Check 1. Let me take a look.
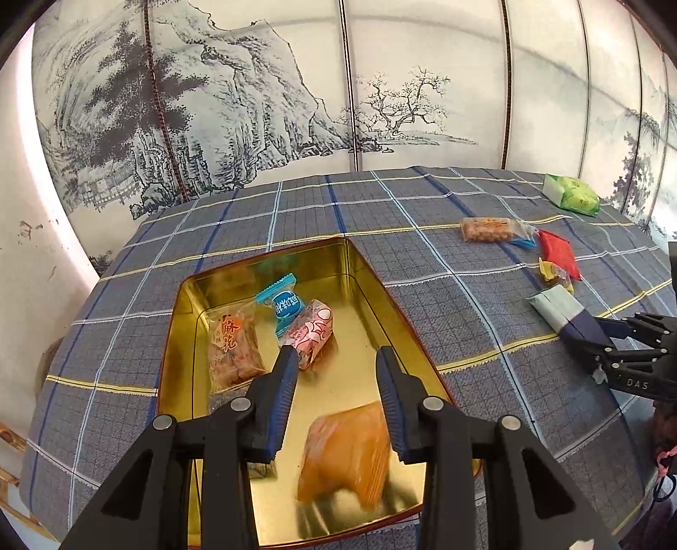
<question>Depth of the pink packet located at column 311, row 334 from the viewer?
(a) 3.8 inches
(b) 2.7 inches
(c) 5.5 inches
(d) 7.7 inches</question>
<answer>(d) 7.7 inches</answer>
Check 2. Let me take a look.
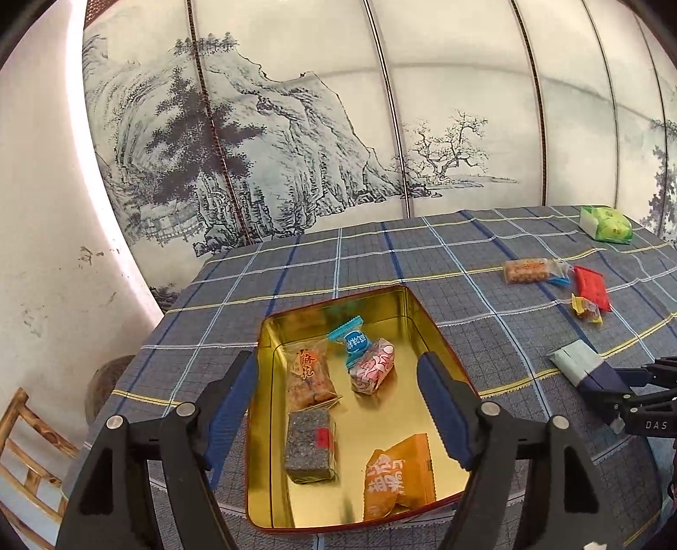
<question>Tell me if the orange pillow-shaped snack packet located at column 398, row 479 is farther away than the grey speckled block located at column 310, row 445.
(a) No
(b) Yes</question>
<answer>(a) No</answer>
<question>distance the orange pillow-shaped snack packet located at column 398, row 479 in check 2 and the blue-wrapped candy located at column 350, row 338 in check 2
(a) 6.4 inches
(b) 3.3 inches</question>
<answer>(a) 6.4 inches</answer>
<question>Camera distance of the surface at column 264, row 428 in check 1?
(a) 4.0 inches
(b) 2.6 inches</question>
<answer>(b) 2.6 inches</answer>
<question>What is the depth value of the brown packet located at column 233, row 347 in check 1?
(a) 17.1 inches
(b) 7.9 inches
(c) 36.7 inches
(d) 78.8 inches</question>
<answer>(b) 7.9 inches</answer>
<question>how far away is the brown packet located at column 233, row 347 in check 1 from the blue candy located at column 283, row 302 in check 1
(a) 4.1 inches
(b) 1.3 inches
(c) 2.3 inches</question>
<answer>(c) 2.3 inches</answer>
